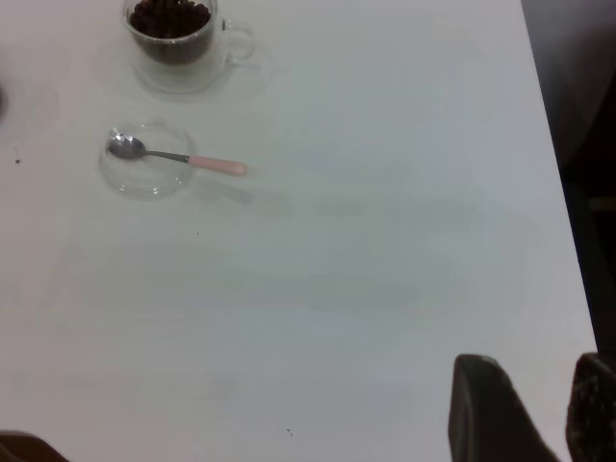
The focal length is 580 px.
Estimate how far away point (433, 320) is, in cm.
49.4
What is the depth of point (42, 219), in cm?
51.9
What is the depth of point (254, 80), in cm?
60.9
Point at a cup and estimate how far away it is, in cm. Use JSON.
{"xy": [183, 64], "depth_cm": 56.6}
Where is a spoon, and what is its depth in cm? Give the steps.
Pixel: (125, 146)
Opposite edges: (107, 142), (243, 175)
Size in the image = √((243 − 107)² + (175 − 142)²) = 140 px
Actual size ≈ 13.2 cm
Depth = focal length × actual size / size in the image = 580 × 13.2 / 140 = 54.7 cm
